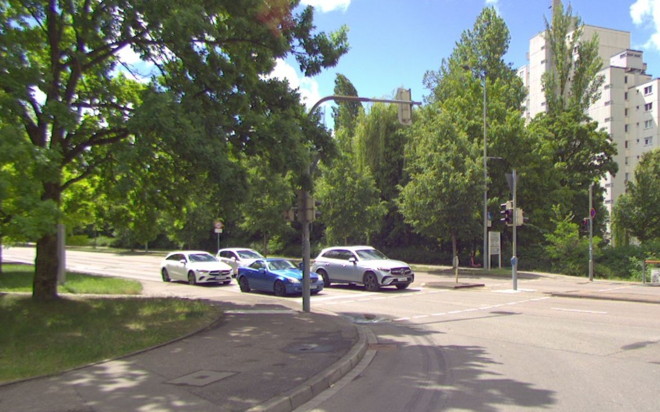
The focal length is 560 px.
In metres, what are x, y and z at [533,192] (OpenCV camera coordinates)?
(12.80, -0.83, 34.59)

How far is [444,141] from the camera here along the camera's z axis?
30.7 meters

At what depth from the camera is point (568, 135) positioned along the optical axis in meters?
42.5

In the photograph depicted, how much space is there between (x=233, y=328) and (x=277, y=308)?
12.4 ft

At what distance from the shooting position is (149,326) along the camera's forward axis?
929 cm

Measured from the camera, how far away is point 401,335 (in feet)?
32.7

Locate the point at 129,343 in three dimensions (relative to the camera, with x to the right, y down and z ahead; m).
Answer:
(-2.78, 1.86, 7.94)

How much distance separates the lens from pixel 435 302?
53.0ft

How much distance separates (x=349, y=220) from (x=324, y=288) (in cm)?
1478

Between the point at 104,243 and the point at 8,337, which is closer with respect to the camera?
the point at 8,337

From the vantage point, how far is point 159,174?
714 inches

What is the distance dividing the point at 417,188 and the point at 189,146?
2113 centimetres

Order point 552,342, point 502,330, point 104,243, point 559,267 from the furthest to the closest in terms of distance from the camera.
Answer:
point 104,243, point 559,267, point 502,330, point 552,342

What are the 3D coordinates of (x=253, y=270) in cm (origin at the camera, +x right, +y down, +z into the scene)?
(-286, 236, 2126)

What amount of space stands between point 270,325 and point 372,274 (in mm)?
10558

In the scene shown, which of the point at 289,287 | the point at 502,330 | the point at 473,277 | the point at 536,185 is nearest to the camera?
the point at 502,330

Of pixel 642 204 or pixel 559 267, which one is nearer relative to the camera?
pixel 559 267

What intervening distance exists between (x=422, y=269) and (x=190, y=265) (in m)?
12.7

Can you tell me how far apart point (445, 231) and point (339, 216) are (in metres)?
8.04

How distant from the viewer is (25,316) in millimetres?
10397

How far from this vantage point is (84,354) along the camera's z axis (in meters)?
7.40

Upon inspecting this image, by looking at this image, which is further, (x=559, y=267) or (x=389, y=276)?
(x=559, y=267)

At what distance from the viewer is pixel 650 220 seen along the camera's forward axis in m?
46.6
